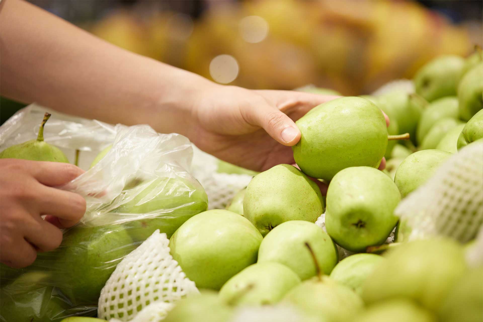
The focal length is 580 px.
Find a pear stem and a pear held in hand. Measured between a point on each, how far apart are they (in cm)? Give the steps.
Pear stem: pixel (314, 261), depth ≈ 45.0 cm
Pear held in hand: pixel (340, 137), depth ≈ 54.4 cm
Gap in the image plane ≈ 10.5 cm
Depth gap = 54.4 - 45.0 = 9.4 cm
Total distance = √(gap in the image plane² + depth gap²) = √(10.5² + 9.4²) = 14.1 cm
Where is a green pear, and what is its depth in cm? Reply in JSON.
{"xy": [416, 273], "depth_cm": 39.7}
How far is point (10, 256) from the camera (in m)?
0.505
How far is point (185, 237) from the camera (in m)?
0.521
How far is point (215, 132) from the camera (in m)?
0.733
